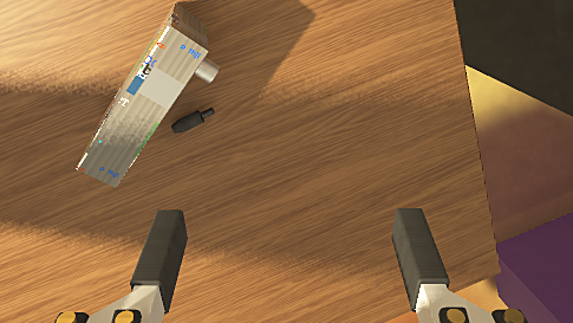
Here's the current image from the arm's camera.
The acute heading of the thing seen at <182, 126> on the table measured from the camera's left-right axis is 23°.
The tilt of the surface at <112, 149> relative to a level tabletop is 0°.
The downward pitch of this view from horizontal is 60°.
